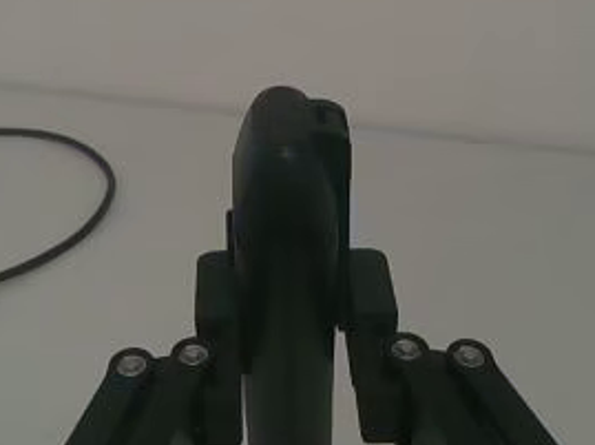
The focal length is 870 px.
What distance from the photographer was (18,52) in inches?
22.85

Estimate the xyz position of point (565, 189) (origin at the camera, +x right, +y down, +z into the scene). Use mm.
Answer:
(141, -19, 468)

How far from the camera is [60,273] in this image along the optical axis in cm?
38.6

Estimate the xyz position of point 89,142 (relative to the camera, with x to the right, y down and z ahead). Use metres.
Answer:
(-0.119, -0.046, 0.490)

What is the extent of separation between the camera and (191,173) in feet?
1.520

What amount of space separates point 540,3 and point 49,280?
327 millimetres

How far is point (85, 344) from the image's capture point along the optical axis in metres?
0.348

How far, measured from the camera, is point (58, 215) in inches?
16.78

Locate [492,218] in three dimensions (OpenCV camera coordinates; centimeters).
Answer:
(9.7, -0.3, 44.4)

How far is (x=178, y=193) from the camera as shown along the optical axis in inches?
17.51

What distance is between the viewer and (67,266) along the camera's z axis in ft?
1.282

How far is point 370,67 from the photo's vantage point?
0.551m

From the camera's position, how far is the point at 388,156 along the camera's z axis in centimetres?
49.1
